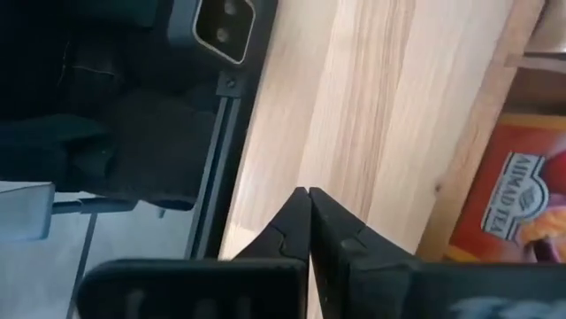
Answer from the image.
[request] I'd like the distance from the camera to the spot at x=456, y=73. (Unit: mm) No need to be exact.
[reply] Approx. 141 mm
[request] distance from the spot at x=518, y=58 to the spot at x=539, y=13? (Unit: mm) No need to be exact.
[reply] Approx. 15 mm
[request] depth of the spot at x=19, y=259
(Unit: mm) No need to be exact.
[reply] Approx. 2020 mm
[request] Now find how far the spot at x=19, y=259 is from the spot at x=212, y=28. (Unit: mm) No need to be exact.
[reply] Approx. 2716 mm
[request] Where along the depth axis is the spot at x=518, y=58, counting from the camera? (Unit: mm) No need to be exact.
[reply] Approx. 95 mm
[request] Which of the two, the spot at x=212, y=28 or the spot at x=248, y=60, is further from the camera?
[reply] The spot at x=248, y=60
